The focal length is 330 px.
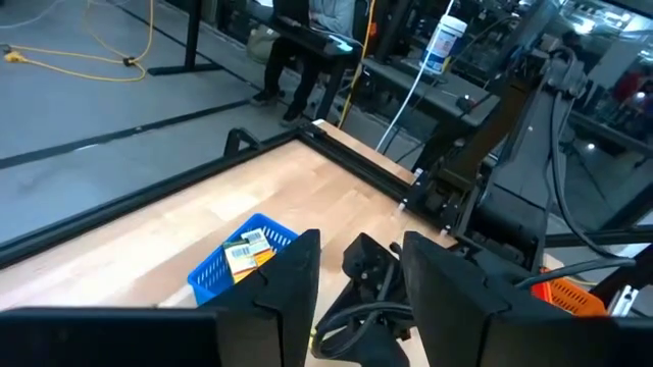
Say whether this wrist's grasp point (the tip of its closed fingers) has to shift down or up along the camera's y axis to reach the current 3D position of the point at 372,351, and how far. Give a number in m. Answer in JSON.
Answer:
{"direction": "down", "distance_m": 0.125}

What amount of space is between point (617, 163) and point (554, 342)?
12.824 feet

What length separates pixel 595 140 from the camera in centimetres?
306.0

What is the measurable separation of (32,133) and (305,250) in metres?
2.287

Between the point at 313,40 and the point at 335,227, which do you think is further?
the point at 313,40

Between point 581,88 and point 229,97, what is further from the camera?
point 229,97

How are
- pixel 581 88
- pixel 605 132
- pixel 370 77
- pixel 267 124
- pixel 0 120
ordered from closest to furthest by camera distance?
1. pixel 581 88
2. pixel 370 77
3. pixel 0 120
4. pixel 267 124
5. pixel 605 132

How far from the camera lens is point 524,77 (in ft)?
1.420

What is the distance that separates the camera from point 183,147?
2.072 m

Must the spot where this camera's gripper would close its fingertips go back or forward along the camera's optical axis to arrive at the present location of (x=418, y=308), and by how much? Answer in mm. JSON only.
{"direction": "back", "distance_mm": 19}

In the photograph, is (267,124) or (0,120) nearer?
(0,120)

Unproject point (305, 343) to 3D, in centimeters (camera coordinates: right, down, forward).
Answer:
(-0.6, 3.9, 8.3)

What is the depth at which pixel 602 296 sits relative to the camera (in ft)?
2.071

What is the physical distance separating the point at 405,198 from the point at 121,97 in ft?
7.636

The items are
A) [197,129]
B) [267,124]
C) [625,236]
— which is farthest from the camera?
[267,124]

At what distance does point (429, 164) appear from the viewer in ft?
3.747

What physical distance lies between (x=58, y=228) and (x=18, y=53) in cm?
275.3

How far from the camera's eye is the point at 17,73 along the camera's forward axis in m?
2.087

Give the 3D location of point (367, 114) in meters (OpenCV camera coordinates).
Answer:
(0.393, -0.742, 3.402)

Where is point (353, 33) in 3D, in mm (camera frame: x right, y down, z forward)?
(173, -1115, 2387)

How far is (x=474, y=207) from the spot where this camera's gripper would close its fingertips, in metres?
0.256

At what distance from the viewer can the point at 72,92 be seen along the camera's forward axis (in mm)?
2132

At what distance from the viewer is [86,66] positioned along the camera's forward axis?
7.994 feet

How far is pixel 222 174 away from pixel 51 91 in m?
2.192

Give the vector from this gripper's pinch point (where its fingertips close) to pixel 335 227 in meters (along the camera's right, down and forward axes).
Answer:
(0.000, 0.058, 0.510)

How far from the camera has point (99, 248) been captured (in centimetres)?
42.1

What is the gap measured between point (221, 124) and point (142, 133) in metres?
0.564
